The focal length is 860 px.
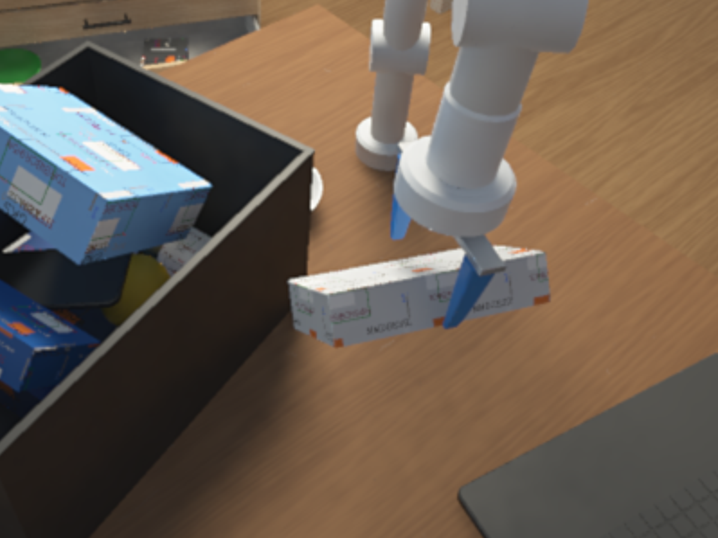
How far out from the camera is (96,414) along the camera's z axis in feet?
2.256

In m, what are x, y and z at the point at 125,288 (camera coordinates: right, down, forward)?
(-0.220, 0.018, 0.798)

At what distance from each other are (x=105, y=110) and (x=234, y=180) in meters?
0.188

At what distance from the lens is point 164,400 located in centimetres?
78.9

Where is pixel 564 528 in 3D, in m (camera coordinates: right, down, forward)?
(0.185, 0.235, 0.823)

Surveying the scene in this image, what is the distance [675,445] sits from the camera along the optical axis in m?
0.891

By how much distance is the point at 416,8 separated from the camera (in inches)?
37.08

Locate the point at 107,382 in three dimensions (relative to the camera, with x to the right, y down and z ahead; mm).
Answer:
(-200, 90, 678)

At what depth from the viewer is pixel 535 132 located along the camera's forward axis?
221.5 centimetres

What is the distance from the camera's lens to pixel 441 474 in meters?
0.859

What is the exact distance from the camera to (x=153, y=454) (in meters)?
0.824

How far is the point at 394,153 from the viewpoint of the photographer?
110.7cm

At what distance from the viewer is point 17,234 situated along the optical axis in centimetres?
94.8
